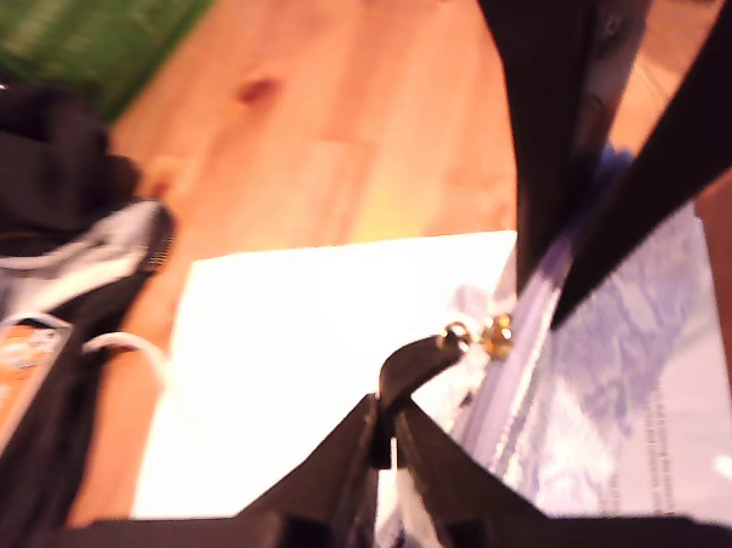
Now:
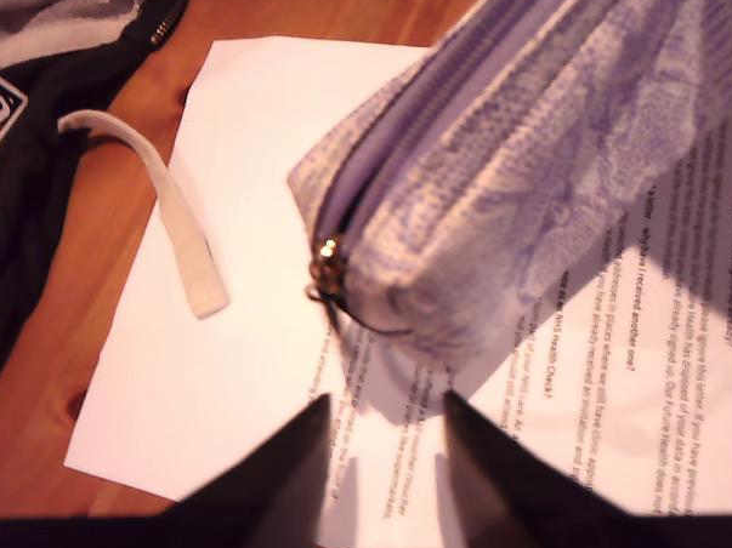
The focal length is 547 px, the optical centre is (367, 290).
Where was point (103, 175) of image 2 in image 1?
[125, 375]
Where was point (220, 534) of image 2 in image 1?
on the gripper
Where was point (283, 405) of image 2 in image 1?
hidden
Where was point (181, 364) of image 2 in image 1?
hidden
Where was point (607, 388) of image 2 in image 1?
hidden
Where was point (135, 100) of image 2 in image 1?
[144, 314]
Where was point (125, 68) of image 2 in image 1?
[135, 293]
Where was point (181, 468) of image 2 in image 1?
out of view
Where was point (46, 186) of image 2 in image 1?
[84, 392]
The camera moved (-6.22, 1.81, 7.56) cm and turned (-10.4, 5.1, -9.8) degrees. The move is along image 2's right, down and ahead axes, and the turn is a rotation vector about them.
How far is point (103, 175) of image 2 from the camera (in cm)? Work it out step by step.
Match in image 1: (125, 375)
Lens distortion: small
Without the rotation = (125, 375) rotated by (10.4, -5.1, 9.8) degrees = (63, 229)
Shift in y = 229 - 175 = 54 px
Pixels from centre = 229 - 290 = -61 px
Depth = (focal length * move down - pixels from centre * move ahead) / shift = (547 * 1.81 - (-61) * 7.56) / 54 = (990.07 - (-461.16)) / 54 = 1451.23 / 54 = 26.9 cm
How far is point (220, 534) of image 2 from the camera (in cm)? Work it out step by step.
Match in image 1: it moves with the camera, so can't triangulate
Depth by eye: about 6.9 cm
